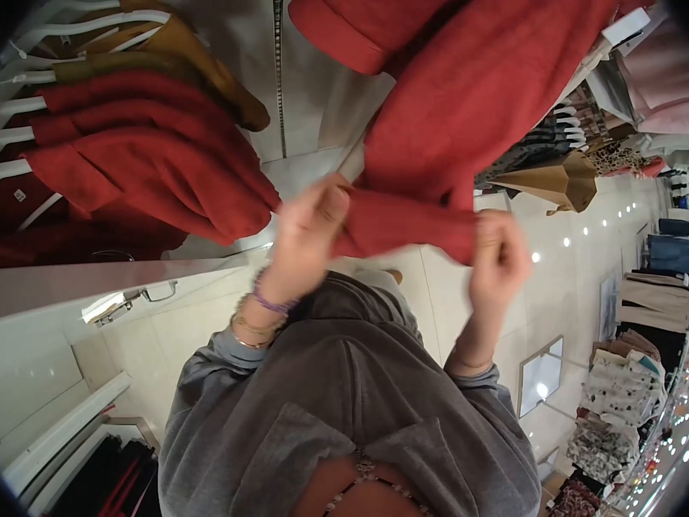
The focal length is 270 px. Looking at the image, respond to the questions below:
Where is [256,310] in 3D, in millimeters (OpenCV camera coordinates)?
(-89, 52, 254)

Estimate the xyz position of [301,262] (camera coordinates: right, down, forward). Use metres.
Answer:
(-0.031, 0.003, 0.192)

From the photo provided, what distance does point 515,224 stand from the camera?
0.174 meters

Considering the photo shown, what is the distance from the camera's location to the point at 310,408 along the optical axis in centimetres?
19.6

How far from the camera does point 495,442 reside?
176mm

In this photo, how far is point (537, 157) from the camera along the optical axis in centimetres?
66.5

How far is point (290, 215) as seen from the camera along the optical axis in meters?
0.186

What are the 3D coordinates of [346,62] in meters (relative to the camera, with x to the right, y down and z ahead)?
(0.001, -0.126, 0.135)

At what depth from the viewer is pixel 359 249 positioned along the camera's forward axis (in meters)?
0.201

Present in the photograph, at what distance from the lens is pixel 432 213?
185mm

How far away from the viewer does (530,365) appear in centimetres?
197.1

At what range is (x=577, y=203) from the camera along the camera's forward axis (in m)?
0.635
